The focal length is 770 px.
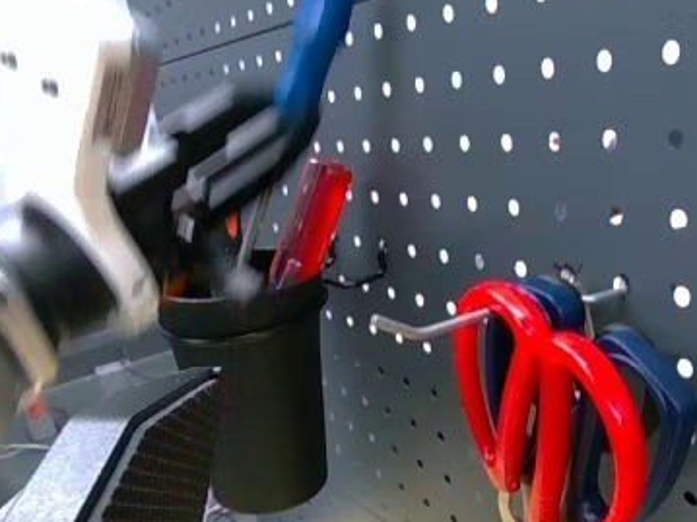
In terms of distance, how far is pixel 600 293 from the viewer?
23.4 centimetres

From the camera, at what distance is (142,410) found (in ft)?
0.27

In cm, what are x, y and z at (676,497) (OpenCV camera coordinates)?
(10.6, 7.7, 23.5)

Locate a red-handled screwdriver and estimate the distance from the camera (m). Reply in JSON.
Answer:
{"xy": [305, 218], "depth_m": 0.341}

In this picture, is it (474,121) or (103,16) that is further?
(474,121)

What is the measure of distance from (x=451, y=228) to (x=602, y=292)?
3.14 inches

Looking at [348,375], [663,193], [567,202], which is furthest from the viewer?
[348,375]

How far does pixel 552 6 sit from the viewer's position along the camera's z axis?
0.743ft

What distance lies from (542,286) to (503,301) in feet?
0.05

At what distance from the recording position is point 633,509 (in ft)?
0.64

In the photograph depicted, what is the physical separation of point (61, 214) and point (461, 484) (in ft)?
0.72

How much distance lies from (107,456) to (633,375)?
0.521 ft

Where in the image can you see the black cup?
(266, 391)

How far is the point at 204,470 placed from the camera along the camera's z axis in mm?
95

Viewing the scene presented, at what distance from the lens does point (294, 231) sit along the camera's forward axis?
345mm

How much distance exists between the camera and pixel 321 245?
1.126ft

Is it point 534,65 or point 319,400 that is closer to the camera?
point 534,65

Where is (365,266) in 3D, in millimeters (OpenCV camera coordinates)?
(9, 4, 373)

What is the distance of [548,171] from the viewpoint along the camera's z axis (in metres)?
0.25
